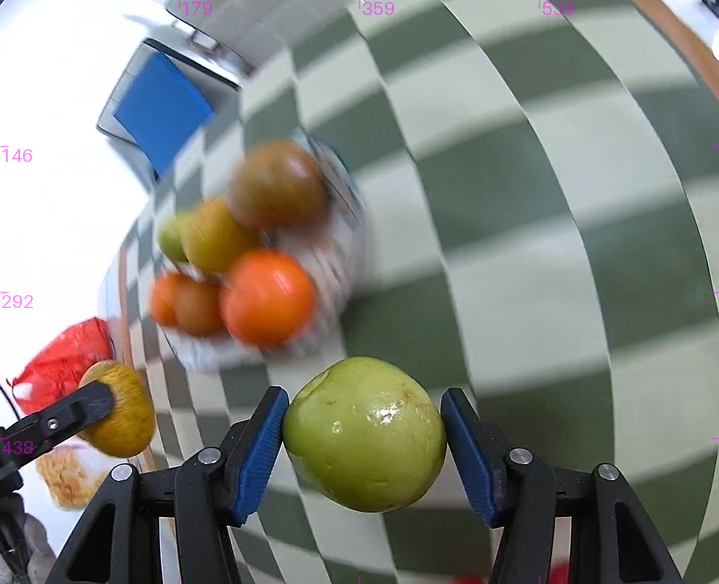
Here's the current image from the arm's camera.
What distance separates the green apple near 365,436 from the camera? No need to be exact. about 9 centimeters
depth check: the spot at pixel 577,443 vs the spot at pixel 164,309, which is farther the spot at pixel 164,309
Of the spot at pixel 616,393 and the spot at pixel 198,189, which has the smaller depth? the spot at pixel 616,393
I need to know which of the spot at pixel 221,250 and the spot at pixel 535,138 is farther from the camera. the spot at pixel 221,250
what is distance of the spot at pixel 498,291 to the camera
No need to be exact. about 16 centimeters
